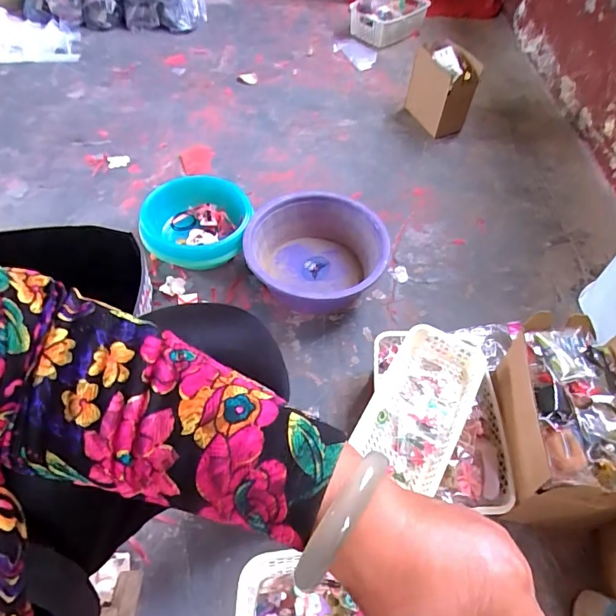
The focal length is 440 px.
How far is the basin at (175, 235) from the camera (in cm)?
95.7
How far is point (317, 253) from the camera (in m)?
0.87
